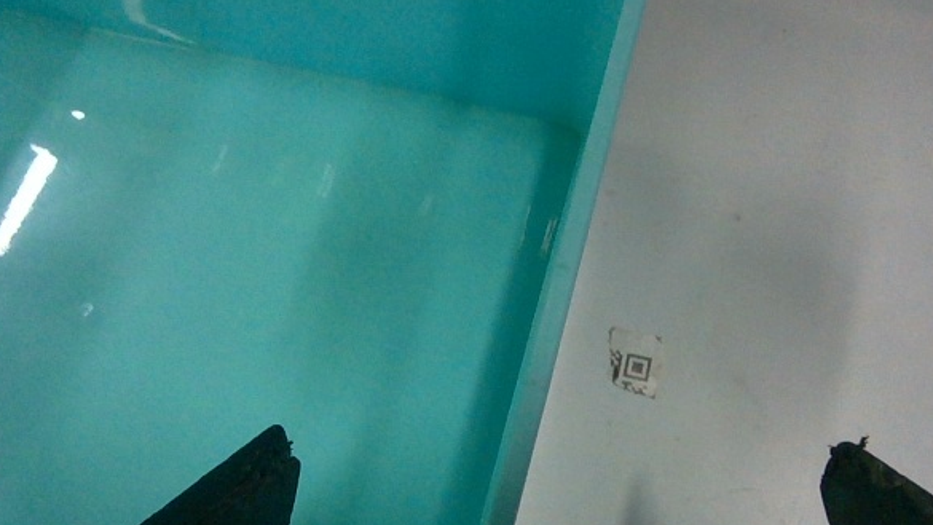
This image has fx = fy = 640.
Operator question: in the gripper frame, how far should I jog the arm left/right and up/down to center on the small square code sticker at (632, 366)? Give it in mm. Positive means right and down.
30, 44

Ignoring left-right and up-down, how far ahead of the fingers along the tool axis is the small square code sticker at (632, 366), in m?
0.084

